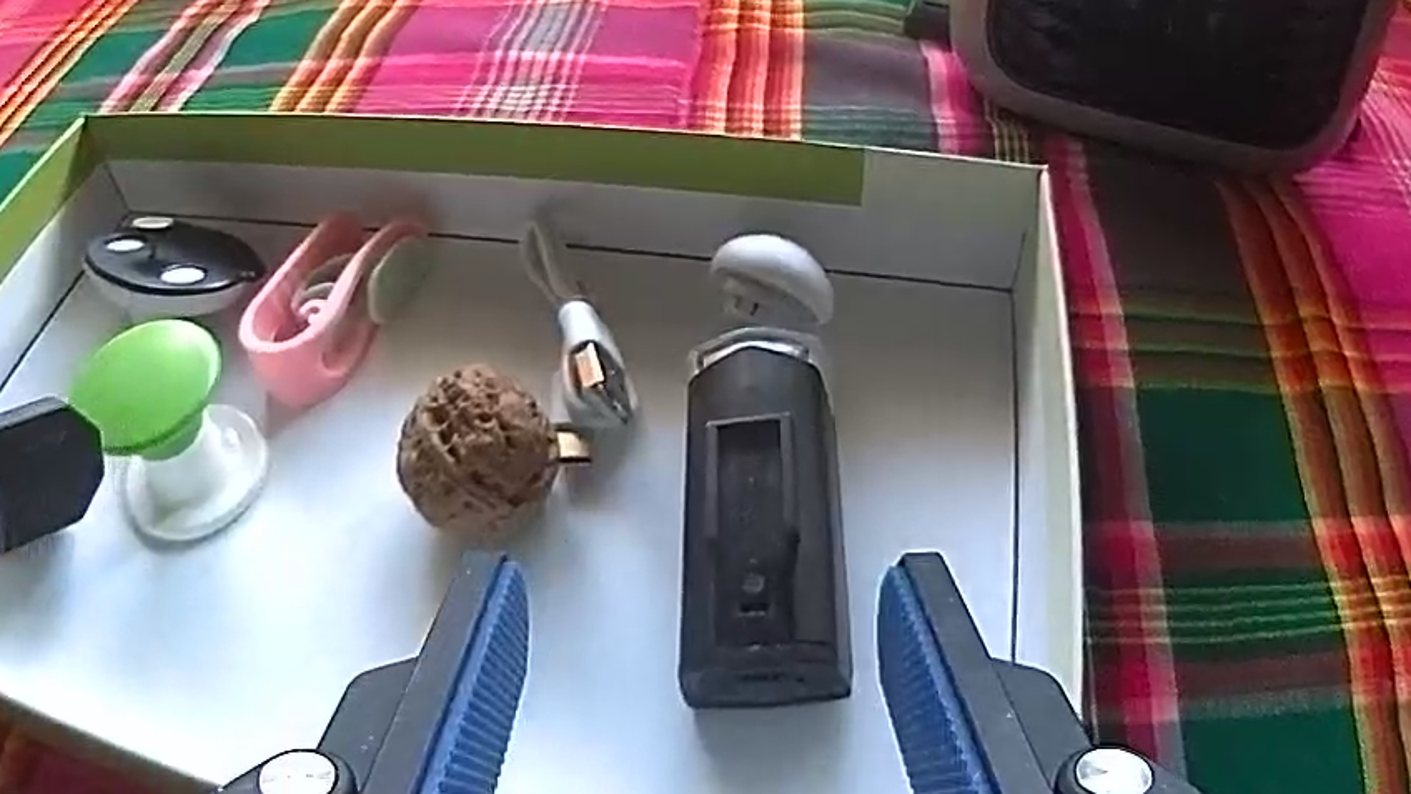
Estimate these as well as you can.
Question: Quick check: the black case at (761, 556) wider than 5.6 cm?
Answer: No.

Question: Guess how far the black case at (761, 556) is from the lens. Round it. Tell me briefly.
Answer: The z-distance from the camera to the black case at (761, 556) is 16 cm.

